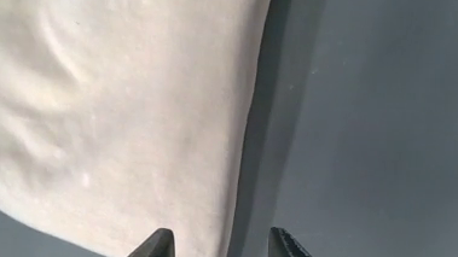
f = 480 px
Q: Sideways distance, fingertips to the tan cloth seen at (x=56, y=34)?
a: 7 cm to the right
b: 7 cm to the left
A: b
Q: What's the z-distance of the tan cloth from the camera?
a: 20 cm
b: 12 cm
c: 31 cm
A: a
